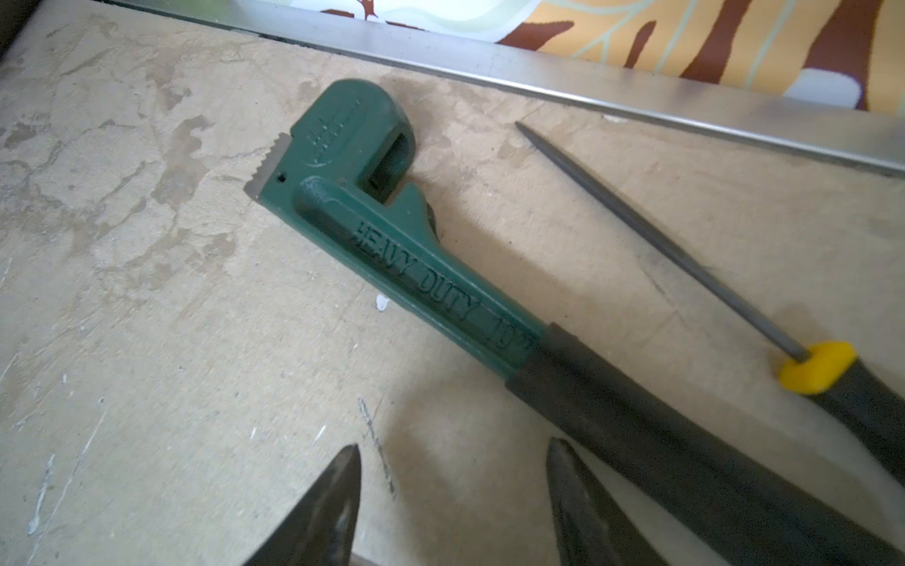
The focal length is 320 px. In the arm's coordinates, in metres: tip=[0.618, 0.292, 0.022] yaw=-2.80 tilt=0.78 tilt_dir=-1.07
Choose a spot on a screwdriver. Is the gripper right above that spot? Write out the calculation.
Screwdriver: at (825, 372)
Where the gripper would land: (453, 461)
Error right in the image ≈ 0.098 m
Error up in the image ≈ 0.025 m
Image right, in the arm's axes = (cos(yaw), sin(yaw)) = (cos(-2.80), sin(-2.80)) = (-0.942, -0.335)
Image up, in the arm's axes = (-sin(yaw), cos(yaw)) = (0.335, -0.942)
Move = error right * image right + error up * image up = 0.098 * (-0.942, -0.335) + 0.025 * (0.335, -0.942) = (-0.084, -0.056) m
Goal = tip + move = (0.618, 0.292) + (-0.084, -0.056) = (0.534, 0.236) m
Distance to move = sqrt((-0.084)^2 + (-0.056)^2) = 0.101 m
Lined up (within 0.02 m)? 0.101 >= 0.02, so no
